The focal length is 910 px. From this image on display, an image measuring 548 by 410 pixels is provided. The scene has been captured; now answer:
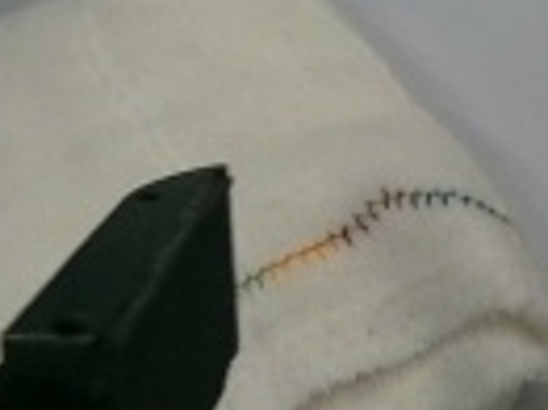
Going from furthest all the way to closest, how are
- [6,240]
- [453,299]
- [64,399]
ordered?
1. [6,240]
2. [453,299]
3. [64,399]

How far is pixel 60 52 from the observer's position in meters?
0.221

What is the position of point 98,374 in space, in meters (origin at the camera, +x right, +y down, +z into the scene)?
(-0.012, 0.012, 0.069)

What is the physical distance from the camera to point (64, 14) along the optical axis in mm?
228

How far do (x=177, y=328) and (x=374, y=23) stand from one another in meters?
0.143

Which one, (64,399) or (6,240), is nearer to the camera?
(64,399)

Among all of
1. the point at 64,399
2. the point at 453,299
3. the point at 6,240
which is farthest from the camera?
the point at 6,240

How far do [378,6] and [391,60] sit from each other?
19 millimetres

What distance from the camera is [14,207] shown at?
0.198 meters

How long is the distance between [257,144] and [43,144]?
5.2cm

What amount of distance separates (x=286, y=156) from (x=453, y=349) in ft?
0.173

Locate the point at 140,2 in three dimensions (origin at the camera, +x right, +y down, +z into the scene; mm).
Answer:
(-31, -49, 224)

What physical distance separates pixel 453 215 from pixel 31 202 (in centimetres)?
9.1

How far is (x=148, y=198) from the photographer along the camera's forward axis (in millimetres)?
96

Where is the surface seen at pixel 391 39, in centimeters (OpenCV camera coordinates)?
(2.7, -3.8, 20.7)

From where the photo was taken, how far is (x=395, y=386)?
14.6cm

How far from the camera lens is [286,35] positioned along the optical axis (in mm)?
204

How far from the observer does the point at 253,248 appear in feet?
0.536

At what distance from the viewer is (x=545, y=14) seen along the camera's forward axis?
0.198 metres

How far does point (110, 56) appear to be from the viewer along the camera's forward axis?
21.7 cm

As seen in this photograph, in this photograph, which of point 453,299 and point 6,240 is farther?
point 6,240
